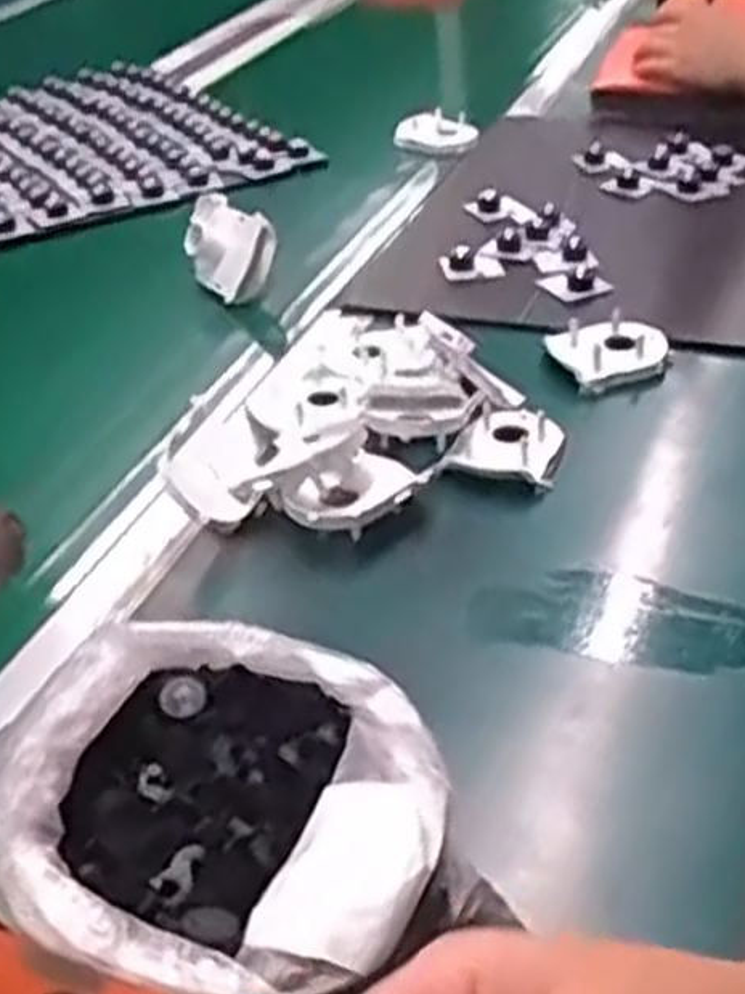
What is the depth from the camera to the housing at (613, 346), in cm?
87.7
